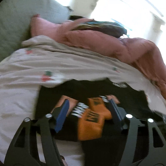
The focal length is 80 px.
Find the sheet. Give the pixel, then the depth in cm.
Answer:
(24,76), 24.0 cm

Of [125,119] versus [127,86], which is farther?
[127,86]

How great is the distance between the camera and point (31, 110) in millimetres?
173

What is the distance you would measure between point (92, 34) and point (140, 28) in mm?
3454

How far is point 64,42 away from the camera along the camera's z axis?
493mm

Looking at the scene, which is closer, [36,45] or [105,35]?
[36,45]

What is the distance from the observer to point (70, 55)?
1.539 ft

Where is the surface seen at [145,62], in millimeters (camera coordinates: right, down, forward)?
(600, -199, 571)

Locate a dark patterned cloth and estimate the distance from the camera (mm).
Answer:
[101,26], 527 mm

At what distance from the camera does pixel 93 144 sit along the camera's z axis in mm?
134

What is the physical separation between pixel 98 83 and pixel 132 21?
384.0cm

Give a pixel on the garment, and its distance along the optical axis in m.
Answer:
[75,89], 0.265 m

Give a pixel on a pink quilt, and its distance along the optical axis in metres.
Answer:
(114, 42), 0.540 metres

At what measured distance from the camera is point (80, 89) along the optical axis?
0.892 feet

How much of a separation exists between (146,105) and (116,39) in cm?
57.7

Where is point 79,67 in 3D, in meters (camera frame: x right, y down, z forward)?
(-0.018, -0.074, 0.385)

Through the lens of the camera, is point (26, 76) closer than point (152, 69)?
Yes

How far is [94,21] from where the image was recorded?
57.6cm

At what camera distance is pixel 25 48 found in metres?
0.375

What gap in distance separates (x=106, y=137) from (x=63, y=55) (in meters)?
0.455

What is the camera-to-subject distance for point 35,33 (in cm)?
43.5
